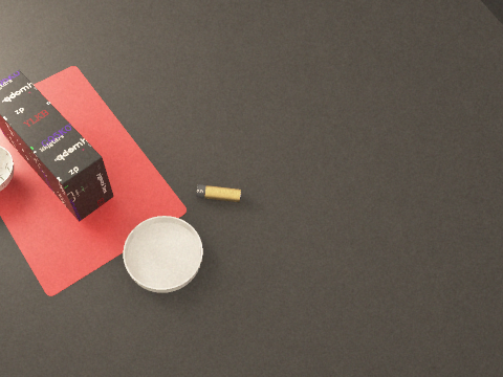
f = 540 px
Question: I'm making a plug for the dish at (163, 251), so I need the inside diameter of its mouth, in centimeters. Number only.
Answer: 11.4

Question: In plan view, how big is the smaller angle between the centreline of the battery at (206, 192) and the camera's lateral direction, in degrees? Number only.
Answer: 5

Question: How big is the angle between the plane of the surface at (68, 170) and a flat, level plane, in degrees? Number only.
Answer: 0

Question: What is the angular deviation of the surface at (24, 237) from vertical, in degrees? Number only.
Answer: 90

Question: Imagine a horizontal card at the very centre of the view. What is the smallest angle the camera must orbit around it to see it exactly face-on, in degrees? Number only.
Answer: 30

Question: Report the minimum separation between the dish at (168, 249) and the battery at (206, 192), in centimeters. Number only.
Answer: 5.2

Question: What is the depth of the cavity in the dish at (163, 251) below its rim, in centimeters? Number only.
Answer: 1.6

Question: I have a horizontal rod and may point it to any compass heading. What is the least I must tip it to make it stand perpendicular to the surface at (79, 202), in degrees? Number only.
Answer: 0

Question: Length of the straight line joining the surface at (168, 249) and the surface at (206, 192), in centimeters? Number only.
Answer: 11.1

